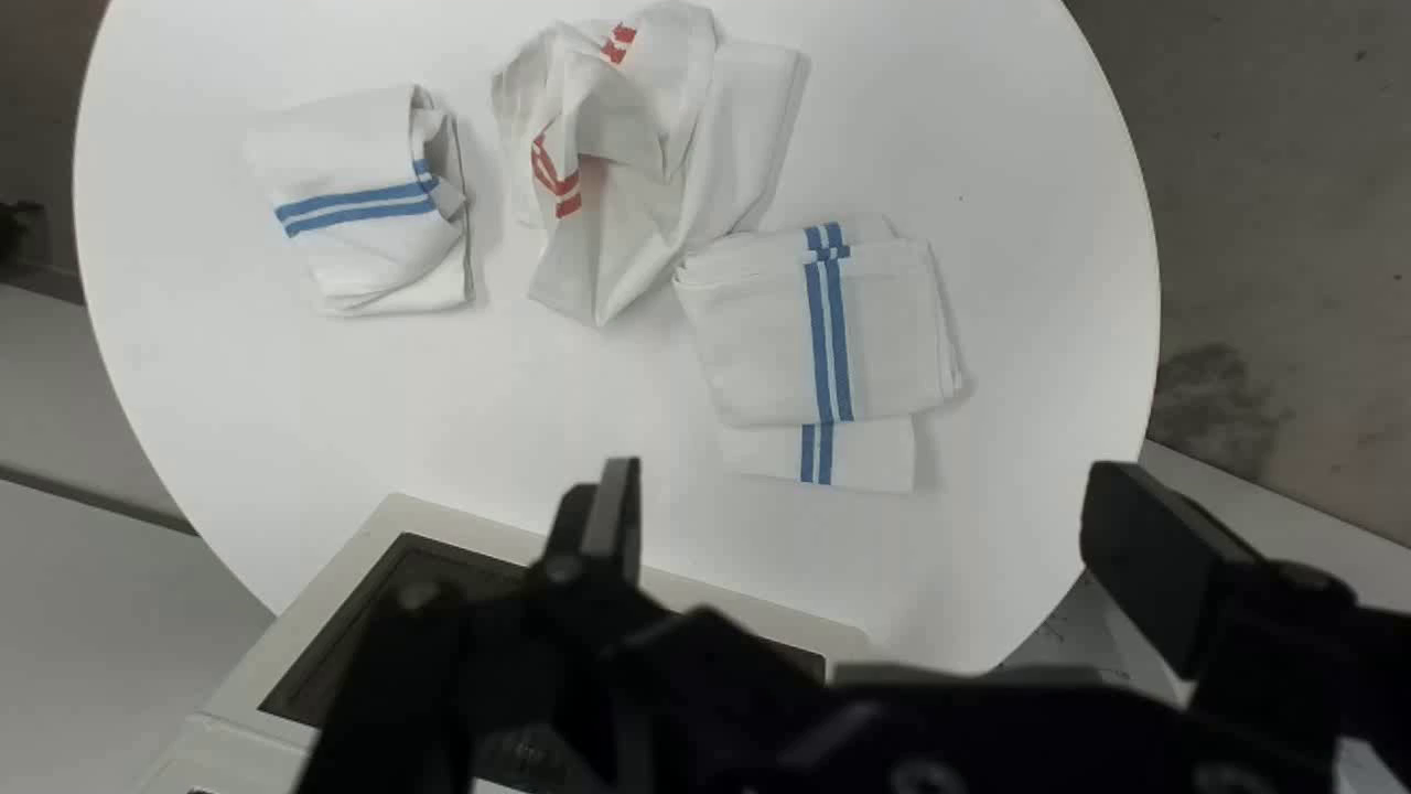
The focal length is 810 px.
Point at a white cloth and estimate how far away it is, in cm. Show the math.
Position in the image: (355, 152)
Edges: (341, 96), (380, 312)
Apparent span = √((380 - 341)² + (312 - 96)²) = 219 px
Actual span ≈ 16.6 cm
Depth = focal length × actual span / apparent span = 810 × 16.6 / 219 = 61.4 cm
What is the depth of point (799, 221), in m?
0.583
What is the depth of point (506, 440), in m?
0.717
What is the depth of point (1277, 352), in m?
1.266
